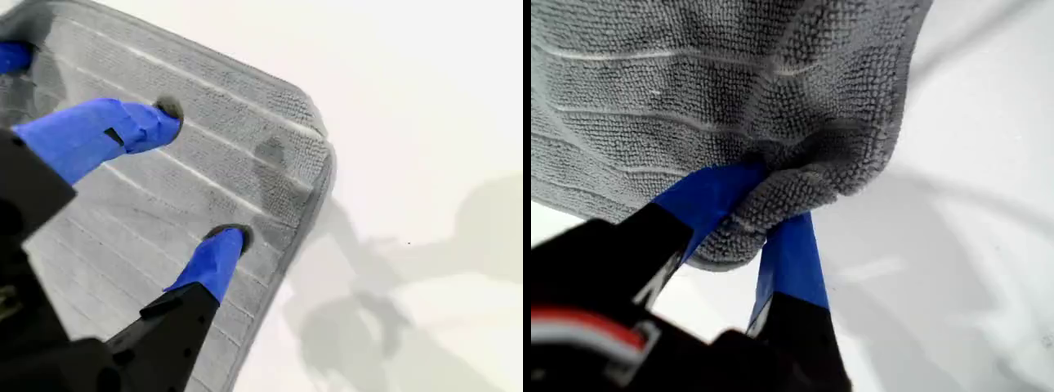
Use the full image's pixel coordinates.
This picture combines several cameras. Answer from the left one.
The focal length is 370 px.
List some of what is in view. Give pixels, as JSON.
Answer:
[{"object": "towel", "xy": [237, 130]}]

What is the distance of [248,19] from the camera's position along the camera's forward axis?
16.5cm
